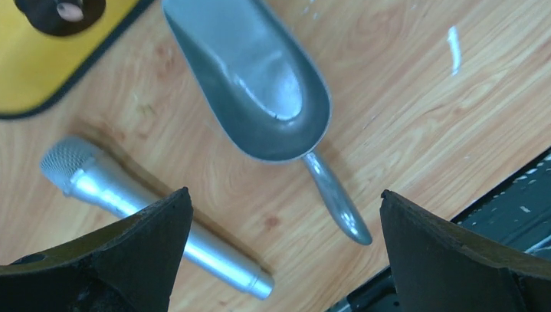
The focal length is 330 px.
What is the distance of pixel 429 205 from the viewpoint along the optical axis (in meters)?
0.28

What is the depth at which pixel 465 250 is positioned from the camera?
3.23 inches

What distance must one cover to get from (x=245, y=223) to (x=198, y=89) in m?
0.13

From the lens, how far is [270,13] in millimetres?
220

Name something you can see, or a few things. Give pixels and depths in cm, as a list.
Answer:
- scoop [257, 77]: 24.2 cm

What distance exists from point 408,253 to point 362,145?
164 millimetres

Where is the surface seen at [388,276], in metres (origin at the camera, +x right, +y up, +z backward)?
(0.112, -0.120, -0.324)

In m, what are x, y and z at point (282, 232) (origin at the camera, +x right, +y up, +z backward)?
(0.007, -0.074, -0.320)

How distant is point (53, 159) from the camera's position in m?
0.27

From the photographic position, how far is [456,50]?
0.751 ft

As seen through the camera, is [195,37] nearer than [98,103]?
Yes

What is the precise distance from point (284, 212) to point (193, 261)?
97mm

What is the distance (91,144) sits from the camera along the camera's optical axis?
0.29m

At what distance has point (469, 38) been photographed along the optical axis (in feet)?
0.74

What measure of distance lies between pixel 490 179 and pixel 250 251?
0.23m

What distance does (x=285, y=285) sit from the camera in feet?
1.15

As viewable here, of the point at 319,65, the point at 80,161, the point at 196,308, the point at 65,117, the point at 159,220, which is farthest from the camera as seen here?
the point at 196,308

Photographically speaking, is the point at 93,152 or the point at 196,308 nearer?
the point at 93,152
